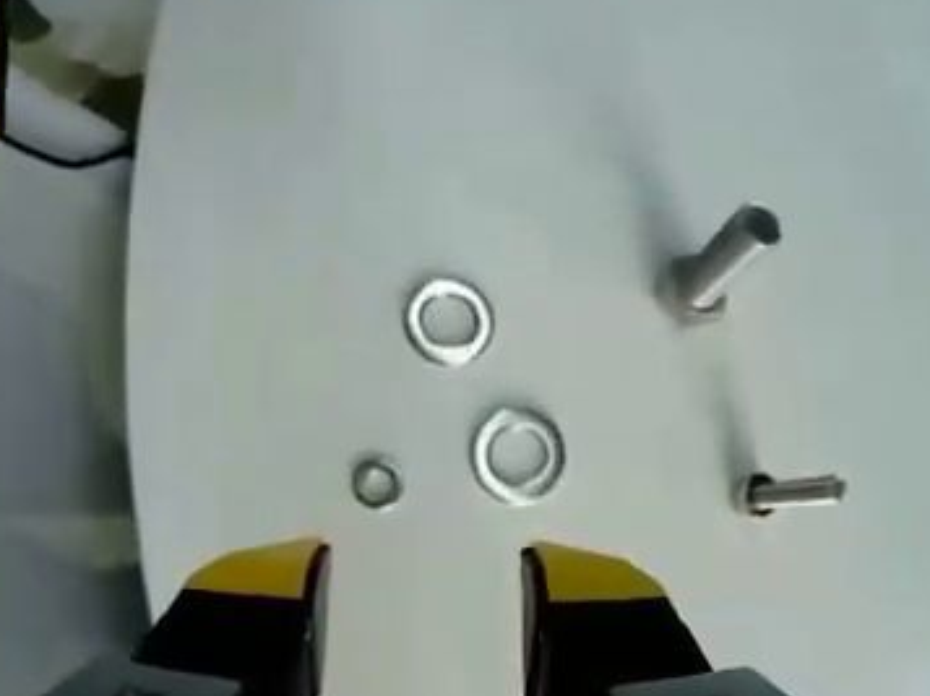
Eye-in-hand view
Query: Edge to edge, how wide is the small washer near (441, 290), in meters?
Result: 0.035 meters
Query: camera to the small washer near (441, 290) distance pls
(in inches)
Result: 8.7 inches
